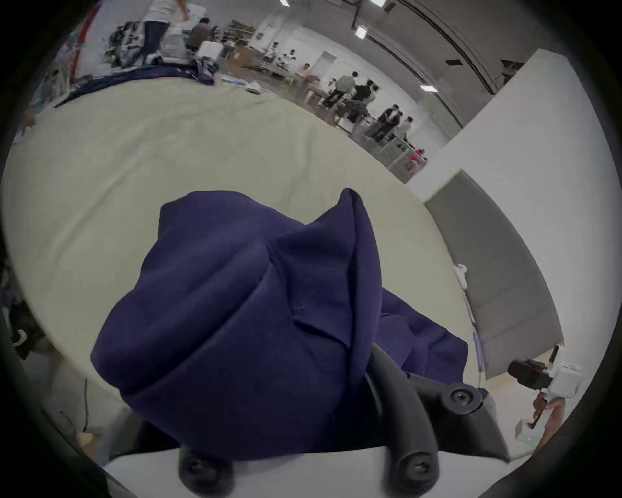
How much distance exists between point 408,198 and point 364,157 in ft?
0.935

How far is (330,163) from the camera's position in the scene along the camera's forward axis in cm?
44.7

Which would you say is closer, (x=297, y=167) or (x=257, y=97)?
(x=297, y=167)

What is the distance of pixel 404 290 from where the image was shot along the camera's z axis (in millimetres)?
317

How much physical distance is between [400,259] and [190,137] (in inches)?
18.59

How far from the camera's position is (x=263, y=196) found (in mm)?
244

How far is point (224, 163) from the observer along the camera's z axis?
9.35 inches

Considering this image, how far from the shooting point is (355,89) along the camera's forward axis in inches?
163.03

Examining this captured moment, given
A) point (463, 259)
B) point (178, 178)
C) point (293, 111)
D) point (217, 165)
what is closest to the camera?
point (178, 178)

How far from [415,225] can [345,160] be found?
339mm

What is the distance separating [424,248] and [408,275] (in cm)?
22.3

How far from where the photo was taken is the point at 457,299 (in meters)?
0.491

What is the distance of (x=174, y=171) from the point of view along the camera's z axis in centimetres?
18.1

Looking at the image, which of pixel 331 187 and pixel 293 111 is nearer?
pixel 331 187

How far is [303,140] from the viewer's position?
0.448m

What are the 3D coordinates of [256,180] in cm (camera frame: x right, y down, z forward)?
(-8.2, -10.3, 25.4)

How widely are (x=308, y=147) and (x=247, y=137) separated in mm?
181

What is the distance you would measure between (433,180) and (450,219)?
503 mm

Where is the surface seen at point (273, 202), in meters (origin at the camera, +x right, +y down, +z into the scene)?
(-0.053, -0.066, 0.248)

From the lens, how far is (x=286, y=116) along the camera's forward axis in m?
0.526

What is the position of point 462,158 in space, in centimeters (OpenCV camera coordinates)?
(112.1, -68.2, 95.1)

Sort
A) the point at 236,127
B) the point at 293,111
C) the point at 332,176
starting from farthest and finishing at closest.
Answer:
the point at 293,111, the point at 332,176, the point at 236,127

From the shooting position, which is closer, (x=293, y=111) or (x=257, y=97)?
(x=257, y=97)
